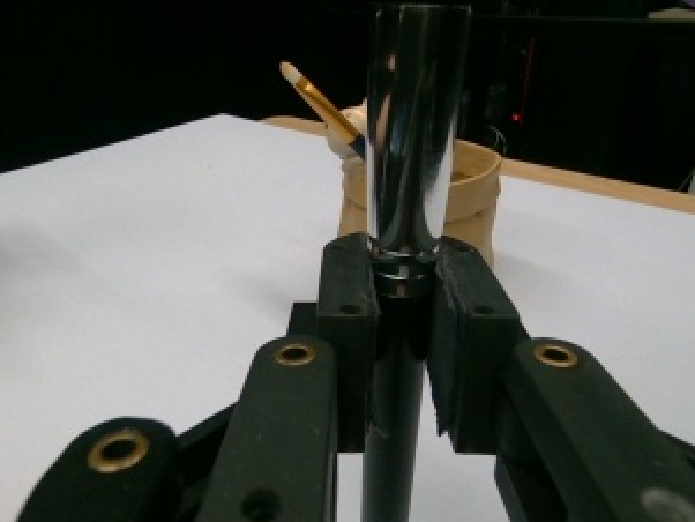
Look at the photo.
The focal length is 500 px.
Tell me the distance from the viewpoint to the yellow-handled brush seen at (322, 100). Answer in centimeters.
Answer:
Its depth is about 21.0 cm.
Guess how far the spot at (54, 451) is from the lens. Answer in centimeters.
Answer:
Its depth is about 20.0 cm.
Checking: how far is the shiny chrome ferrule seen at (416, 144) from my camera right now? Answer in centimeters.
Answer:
The depth is 8.2 cm.
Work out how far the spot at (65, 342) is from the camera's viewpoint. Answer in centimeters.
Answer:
Estimated at 26.0 cm.
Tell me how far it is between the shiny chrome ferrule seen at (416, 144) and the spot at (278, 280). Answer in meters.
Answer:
I'd say 0.229 m.
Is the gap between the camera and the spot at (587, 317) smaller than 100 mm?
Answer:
No
